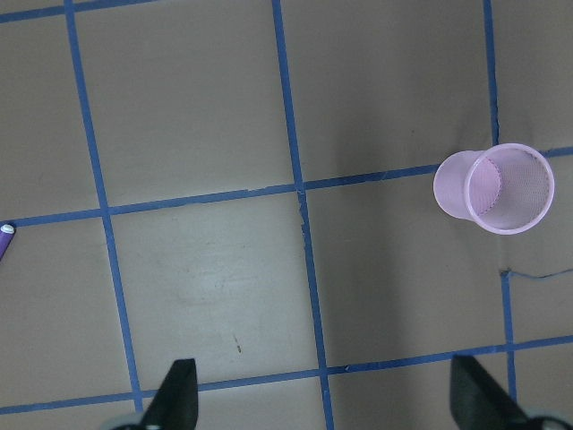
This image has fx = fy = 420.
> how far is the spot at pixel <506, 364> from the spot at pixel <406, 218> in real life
23.2 centimetres
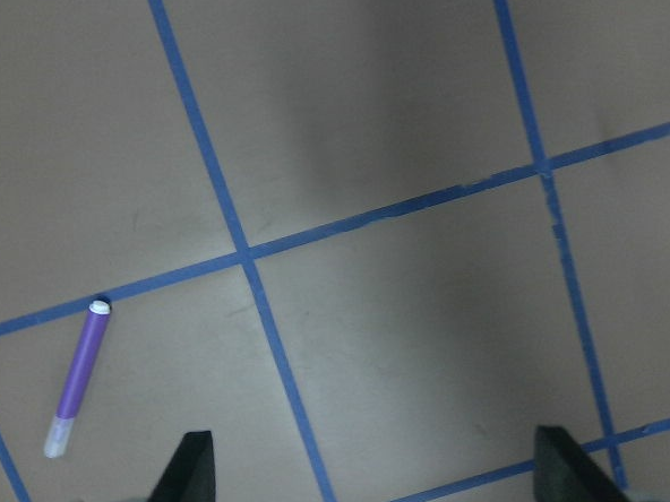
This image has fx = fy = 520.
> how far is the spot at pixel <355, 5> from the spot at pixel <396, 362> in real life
27.4 centimetres
